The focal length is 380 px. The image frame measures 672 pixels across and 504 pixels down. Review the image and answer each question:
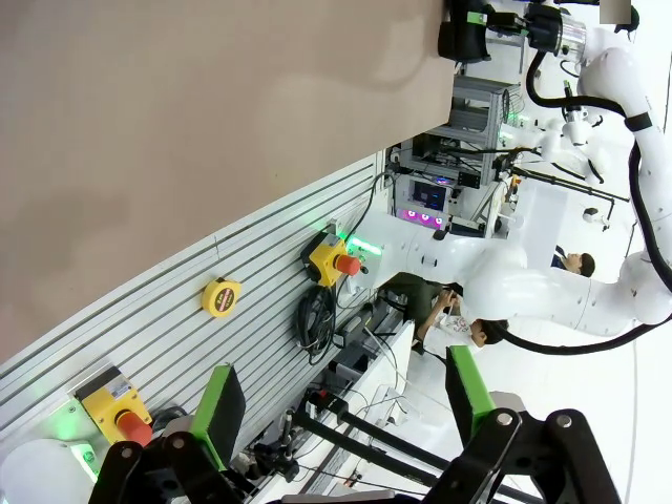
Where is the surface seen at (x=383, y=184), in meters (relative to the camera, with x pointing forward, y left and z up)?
(0.961, -0.120, 0.188)

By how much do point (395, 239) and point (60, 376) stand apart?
67.5cm

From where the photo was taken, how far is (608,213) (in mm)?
2870

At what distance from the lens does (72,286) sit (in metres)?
0.244

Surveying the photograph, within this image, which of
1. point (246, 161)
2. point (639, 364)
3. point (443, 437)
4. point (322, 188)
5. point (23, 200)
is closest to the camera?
point (23, 200)

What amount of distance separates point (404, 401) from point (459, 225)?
1.727m

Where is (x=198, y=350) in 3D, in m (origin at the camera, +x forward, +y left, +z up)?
(0.581, 0.223, -0.149)

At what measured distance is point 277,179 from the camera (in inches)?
16.32

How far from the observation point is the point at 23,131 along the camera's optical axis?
0.580ft

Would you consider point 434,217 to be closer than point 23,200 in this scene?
No

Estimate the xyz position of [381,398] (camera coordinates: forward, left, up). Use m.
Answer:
(1.140, -0.140, -0.440)

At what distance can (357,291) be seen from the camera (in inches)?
37.21

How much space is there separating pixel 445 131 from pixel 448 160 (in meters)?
0.299

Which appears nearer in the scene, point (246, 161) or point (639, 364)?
point (246, 161)

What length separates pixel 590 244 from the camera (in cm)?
314.8

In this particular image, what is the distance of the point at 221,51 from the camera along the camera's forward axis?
0.291 meters

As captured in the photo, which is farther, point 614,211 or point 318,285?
point 614,211

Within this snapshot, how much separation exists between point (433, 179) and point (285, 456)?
2266mm

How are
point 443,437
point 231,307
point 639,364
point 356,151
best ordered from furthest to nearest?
point 639,364 → point 443,437 → point 231,307 → point 356,151

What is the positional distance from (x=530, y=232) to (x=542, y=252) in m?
0.154

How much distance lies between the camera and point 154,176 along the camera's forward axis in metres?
0.283

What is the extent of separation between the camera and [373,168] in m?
0.886

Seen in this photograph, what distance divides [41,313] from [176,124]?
18.5 centimetres
